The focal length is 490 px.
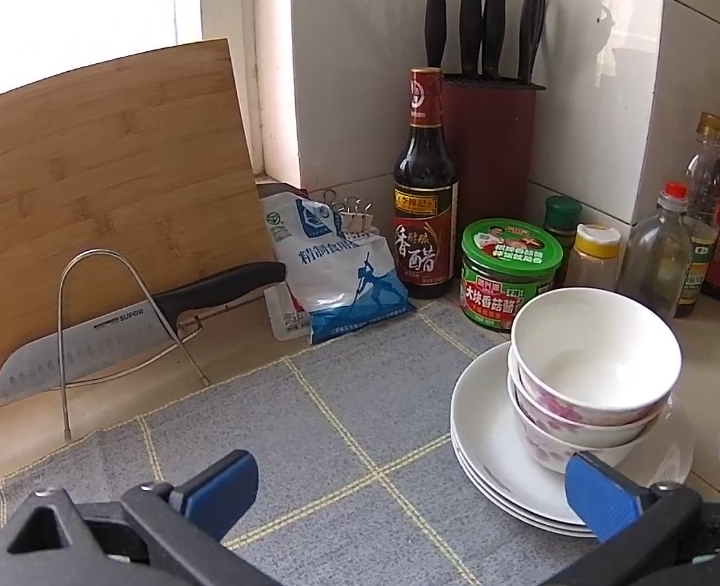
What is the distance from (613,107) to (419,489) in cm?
41.3

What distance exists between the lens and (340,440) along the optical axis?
36.9 cm

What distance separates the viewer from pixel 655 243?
0.39m

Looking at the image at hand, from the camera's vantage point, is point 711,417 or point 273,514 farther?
point 711,417

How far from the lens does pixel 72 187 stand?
36.3 cm

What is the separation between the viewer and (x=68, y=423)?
14.79 inches

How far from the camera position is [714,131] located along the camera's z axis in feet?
1.28

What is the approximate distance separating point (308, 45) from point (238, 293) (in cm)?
26.3

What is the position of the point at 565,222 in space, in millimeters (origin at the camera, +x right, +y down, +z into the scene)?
(218, -79, 488)

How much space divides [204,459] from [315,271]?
208 mm

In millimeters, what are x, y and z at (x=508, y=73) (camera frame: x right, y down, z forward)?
(169, -264, 521)

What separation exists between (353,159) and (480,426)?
13.32 inches

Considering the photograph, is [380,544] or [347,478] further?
[347,478]

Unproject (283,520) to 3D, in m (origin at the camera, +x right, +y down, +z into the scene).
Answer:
(-0.056, 0.154, 0.308)

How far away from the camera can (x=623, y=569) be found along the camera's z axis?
0.06 m

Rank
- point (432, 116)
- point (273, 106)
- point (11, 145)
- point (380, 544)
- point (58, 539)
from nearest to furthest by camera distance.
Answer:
1. point (58, 539)
2. point (380, 544)
3. point (11, 145)
4. point (432, 116)
5. point (273, 106)

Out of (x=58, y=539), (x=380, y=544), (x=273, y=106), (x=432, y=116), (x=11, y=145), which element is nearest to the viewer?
(x=58, y=539)

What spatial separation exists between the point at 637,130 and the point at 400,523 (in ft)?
1.38

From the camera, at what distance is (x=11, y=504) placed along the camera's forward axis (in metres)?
0.31

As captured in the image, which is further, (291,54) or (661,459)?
(291,54)

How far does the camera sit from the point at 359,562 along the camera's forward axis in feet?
0.91

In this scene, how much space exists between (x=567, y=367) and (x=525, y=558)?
13.3 centimetres

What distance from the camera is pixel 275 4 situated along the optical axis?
457 millimetres
